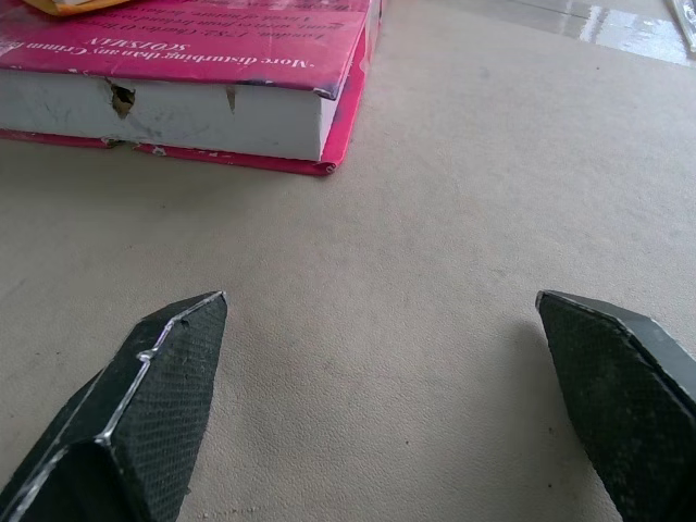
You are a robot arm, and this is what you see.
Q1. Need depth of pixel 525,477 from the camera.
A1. 84mm.

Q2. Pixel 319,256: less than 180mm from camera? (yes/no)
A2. Yes.

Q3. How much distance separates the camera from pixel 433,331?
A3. 105mm.

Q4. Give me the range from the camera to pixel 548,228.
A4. 131mm.

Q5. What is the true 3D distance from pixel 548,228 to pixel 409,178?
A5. 46mm.

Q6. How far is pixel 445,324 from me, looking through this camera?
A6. 107mm.

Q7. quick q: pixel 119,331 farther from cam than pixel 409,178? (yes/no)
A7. No.

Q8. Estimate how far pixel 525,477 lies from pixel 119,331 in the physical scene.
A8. 95mm.

